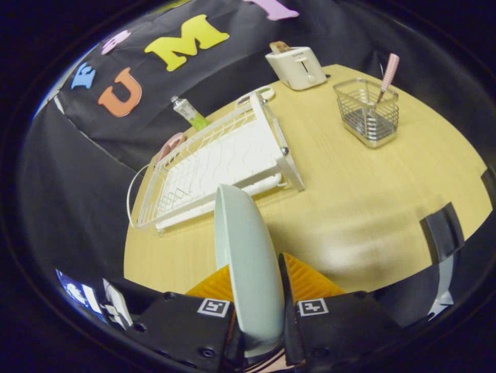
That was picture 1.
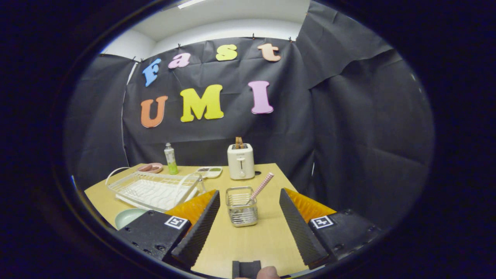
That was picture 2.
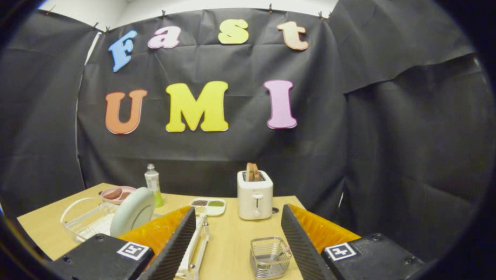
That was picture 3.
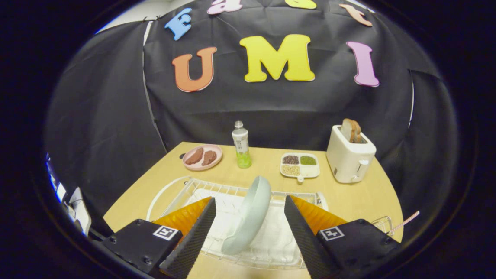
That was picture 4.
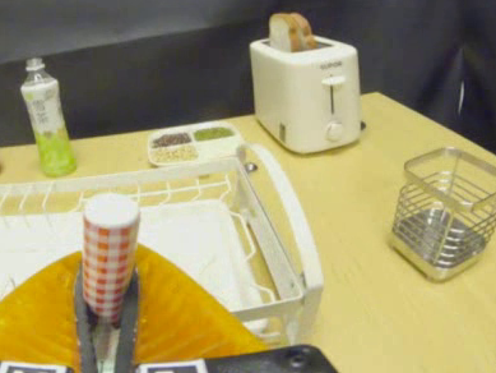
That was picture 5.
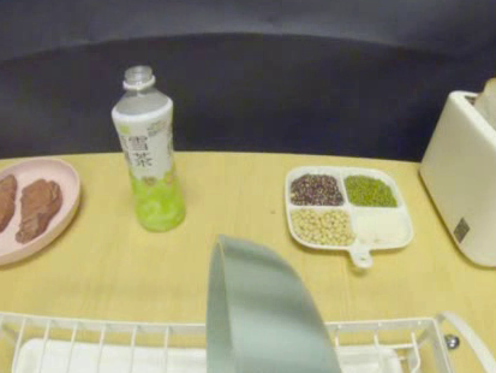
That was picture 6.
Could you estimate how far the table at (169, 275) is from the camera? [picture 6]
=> around 442 mm
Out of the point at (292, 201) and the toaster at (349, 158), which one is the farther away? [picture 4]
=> the toaster at (349, 158)
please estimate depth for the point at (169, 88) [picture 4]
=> around 767 mm
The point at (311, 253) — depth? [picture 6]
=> around 478 mm
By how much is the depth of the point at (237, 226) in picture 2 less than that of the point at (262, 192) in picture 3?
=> 347 mm
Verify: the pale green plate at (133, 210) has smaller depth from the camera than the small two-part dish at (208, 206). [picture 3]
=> yes
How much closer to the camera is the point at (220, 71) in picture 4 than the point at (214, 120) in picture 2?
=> 214 mm
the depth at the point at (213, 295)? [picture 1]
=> around 75 mm
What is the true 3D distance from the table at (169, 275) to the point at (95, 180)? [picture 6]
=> around 274 mm
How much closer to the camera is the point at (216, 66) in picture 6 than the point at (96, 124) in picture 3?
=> 196 mm
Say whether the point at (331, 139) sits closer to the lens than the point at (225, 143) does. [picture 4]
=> yes
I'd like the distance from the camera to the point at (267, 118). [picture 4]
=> around 738 mm
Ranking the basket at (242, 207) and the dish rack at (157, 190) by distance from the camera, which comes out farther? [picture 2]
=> the dish rack
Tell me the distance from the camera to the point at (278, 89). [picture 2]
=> around 900 mm
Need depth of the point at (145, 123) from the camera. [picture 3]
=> around 880 mm
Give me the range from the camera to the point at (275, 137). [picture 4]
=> around 778 mm
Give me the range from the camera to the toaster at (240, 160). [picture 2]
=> around 564 mm
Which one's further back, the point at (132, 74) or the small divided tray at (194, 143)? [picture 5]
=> the point at (132, 74)
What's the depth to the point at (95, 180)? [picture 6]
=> around 616 mm
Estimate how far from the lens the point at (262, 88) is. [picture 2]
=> around 895 mm
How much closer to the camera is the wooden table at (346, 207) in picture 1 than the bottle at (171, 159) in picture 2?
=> 458 mm
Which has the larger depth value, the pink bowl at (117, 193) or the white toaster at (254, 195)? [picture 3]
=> the pink bowl
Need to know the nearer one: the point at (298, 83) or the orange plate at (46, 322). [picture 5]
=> the orange plate at (46, 322)
